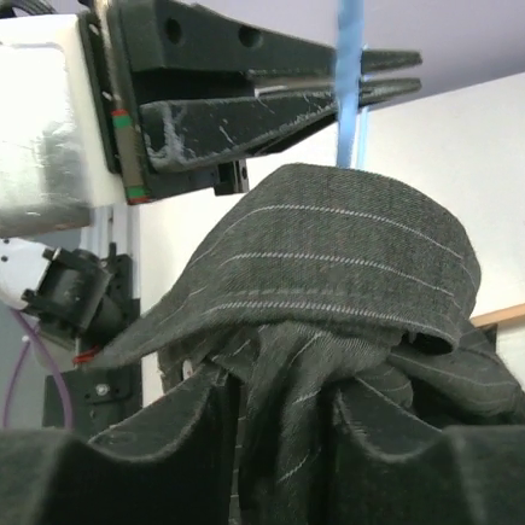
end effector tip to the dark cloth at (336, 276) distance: 0.05 m
